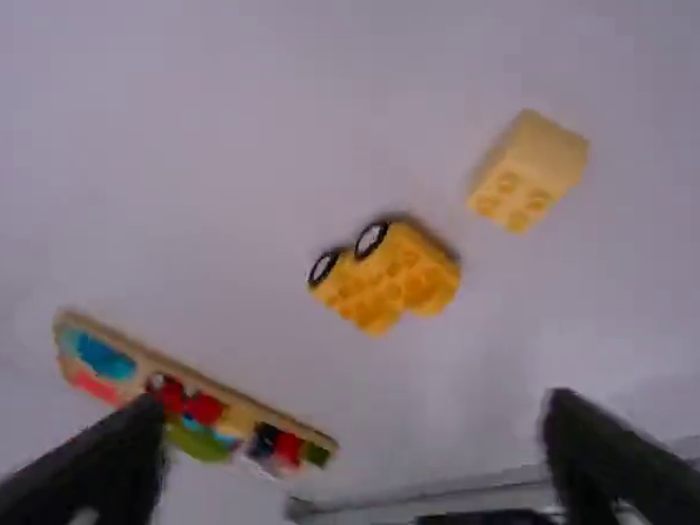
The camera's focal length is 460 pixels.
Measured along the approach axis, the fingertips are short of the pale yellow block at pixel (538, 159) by 0.12 meters.
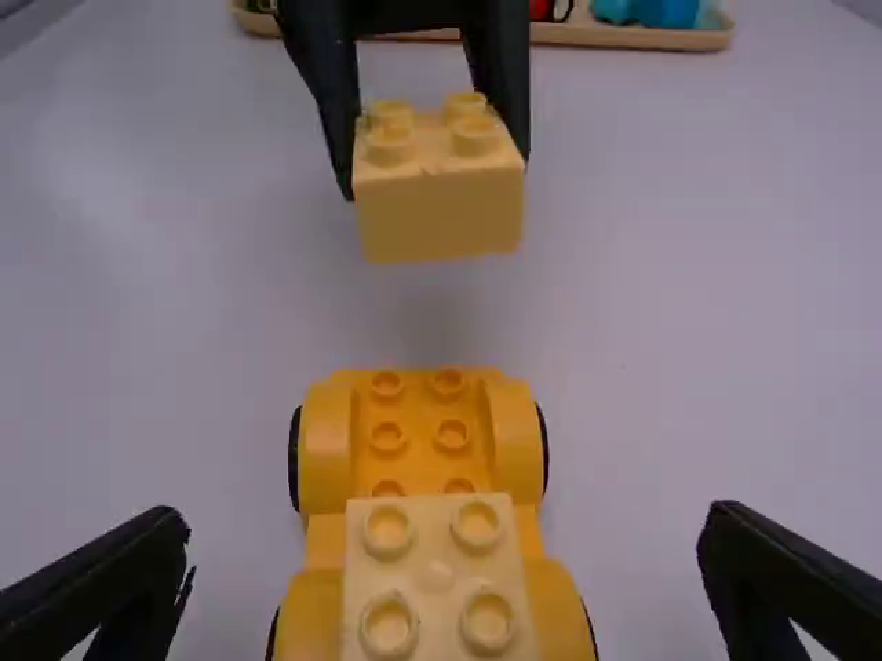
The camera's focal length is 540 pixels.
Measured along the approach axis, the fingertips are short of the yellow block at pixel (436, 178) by 0.03 meters.
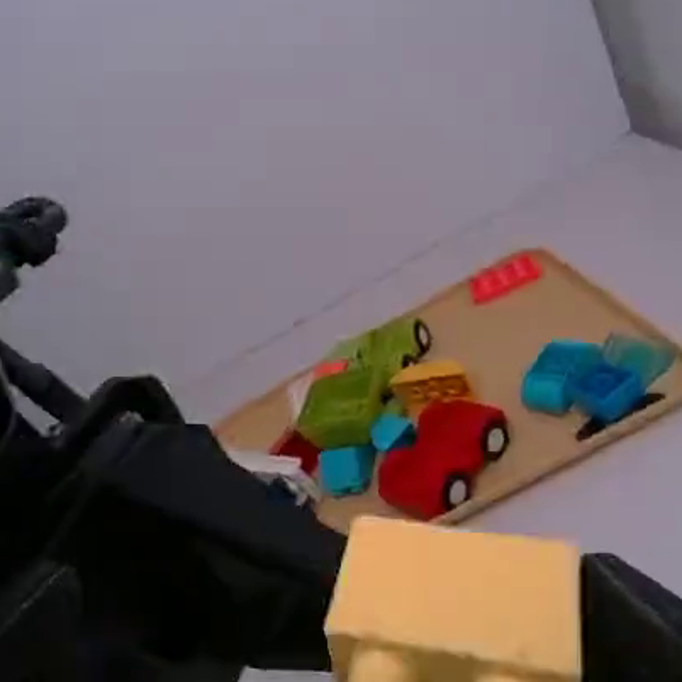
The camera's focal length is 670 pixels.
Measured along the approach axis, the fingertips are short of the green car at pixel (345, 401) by 0.40 meters.
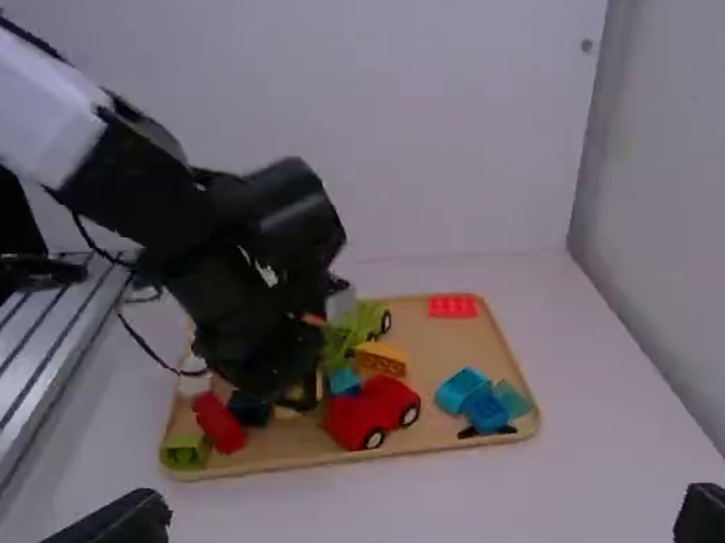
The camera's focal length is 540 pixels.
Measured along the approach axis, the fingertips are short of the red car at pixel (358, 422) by 0.35 meters.
